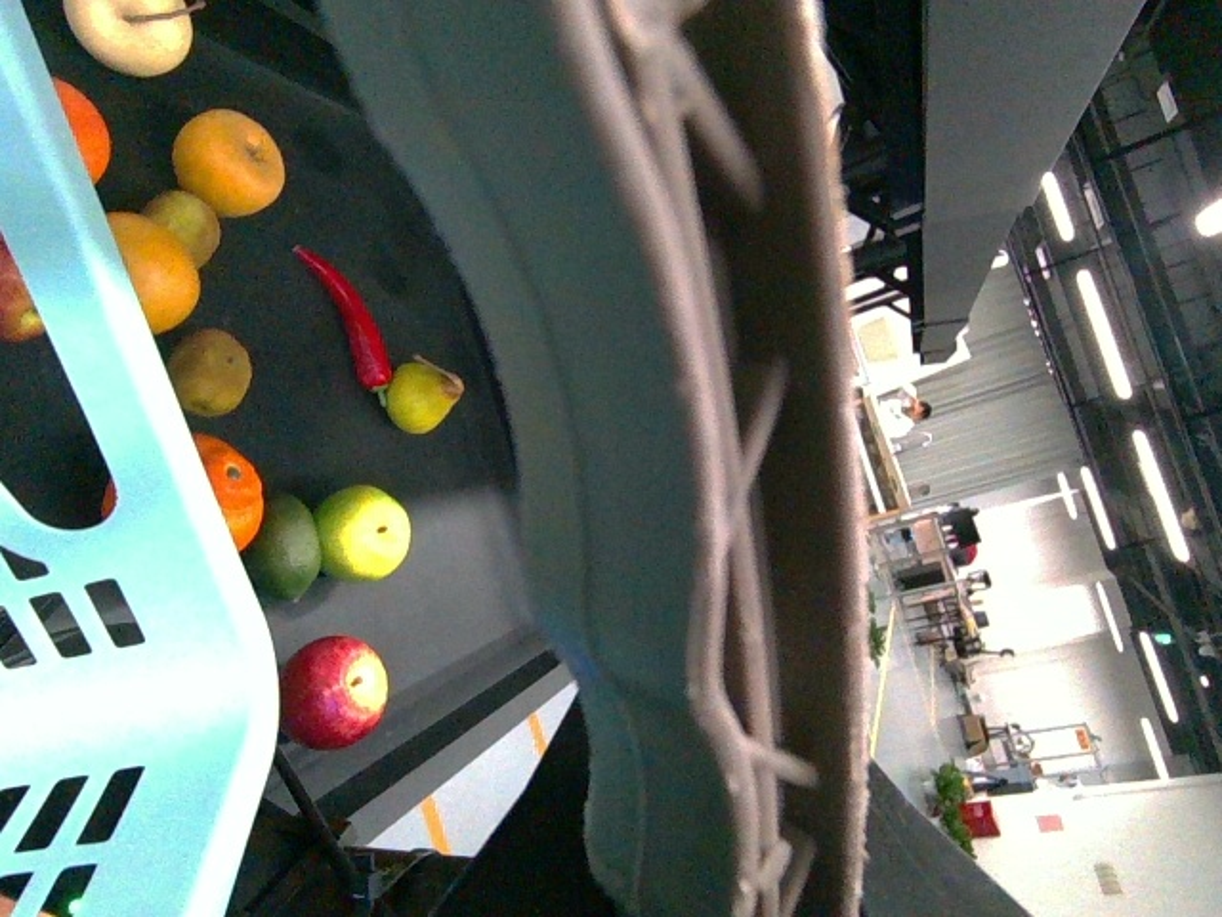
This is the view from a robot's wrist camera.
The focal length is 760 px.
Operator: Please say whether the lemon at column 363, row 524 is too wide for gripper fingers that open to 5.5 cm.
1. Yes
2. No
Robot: 1
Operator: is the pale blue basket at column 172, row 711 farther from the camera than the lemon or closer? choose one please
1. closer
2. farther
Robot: 1
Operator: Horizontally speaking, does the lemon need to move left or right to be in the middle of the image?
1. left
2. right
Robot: 2
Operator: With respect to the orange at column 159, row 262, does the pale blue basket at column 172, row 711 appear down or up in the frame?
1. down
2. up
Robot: 1
